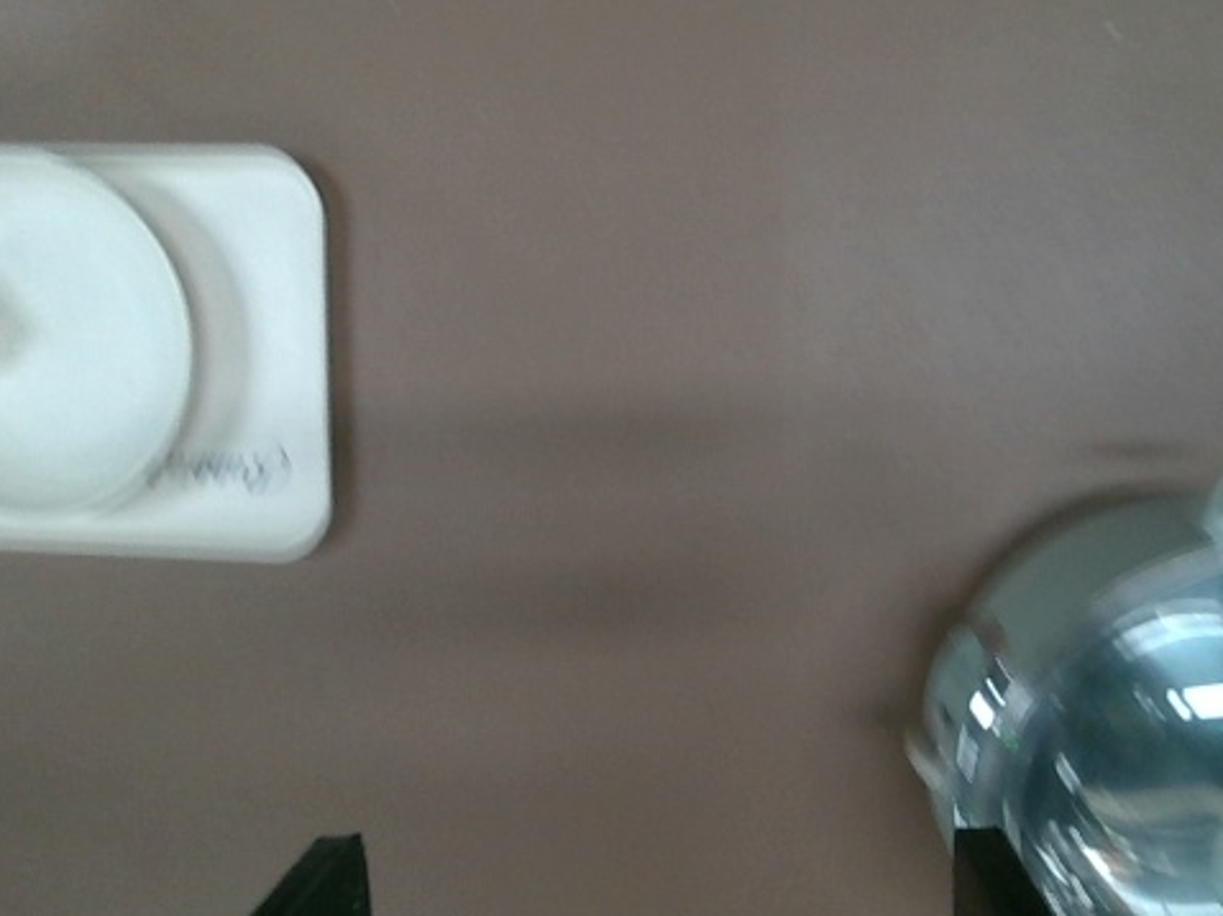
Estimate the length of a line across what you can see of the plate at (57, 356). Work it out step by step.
Real span ≈ 19.8 cm
Edge pixels: (48, 157), (48, 507)
Span in pixels = 507 - 157 = 350 px
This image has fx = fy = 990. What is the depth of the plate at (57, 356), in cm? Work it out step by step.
Depth = focal length · real span / span in pixels = 990 · 19.8 / 350 = 56.0 cm
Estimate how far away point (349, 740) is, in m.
0.578
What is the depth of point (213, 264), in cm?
54.4
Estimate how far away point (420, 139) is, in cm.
52.7
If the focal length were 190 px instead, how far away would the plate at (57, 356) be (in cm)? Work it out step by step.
Depth = focal length · real span / span in pixels = 190 · 19.8 / 350 = 10.7 cm
